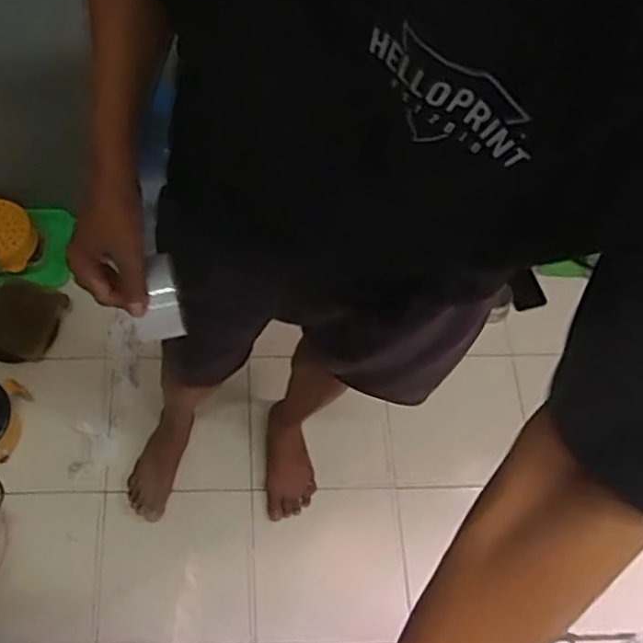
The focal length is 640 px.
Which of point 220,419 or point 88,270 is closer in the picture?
point 88,270

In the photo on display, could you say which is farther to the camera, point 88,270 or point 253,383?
point 253,383

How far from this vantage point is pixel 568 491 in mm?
331

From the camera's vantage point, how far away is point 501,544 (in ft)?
1.139

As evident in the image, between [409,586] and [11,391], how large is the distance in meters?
0.868

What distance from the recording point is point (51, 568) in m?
1.121

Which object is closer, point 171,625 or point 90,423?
point 171,625

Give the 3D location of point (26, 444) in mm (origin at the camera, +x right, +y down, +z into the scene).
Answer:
(-595, 249, 1215)

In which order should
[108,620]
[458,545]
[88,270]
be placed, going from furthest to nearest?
[108,620]
[88,270]
[458,545]

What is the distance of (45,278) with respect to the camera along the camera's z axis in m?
1.392

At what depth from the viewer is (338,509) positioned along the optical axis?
4.188ft

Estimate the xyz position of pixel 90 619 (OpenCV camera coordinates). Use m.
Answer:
(-0.427, 0.554, 1.102)

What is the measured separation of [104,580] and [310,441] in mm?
486

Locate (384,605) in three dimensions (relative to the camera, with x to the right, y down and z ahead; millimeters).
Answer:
(121, 546, 1202)

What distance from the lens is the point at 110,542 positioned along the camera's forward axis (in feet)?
3.870

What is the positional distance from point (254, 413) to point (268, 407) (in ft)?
0.109

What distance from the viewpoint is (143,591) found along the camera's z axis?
1154 millimetres

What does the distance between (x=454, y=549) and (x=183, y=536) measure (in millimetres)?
956

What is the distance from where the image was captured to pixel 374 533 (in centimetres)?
126.7

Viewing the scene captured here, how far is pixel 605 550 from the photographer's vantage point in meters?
0.324

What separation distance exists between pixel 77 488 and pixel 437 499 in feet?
2.368

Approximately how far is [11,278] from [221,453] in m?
0.604

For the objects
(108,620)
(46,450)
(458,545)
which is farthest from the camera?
(46,450)
